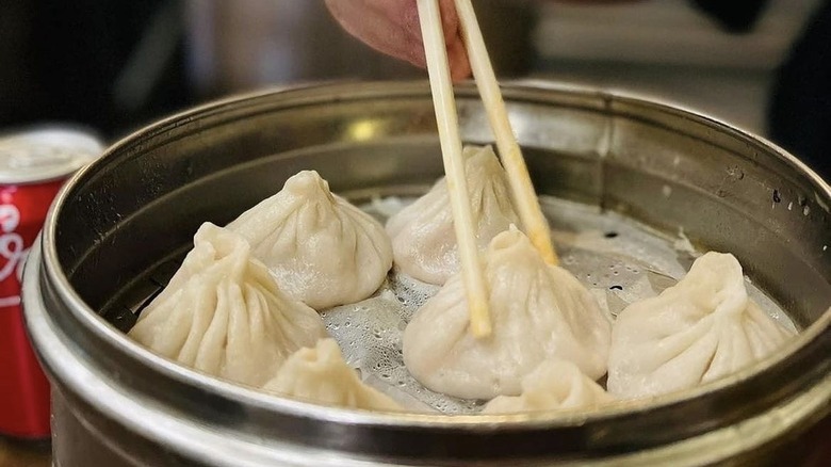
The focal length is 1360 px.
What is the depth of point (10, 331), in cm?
45.8
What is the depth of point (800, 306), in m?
0.38
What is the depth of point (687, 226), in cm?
42.4
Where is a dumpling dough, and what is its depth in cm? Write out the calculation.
Pixel: (517, 322)
Endpoints: (404, 358), (593, 299)
Size in the image = √((593 − 404)² + (358 − 299)²) = 198 px
True size ≈ 5.2 cm
Distance from the camera = focal length × true size / size in the image = 1360 × 5.2 / 198 = 35.7 cm
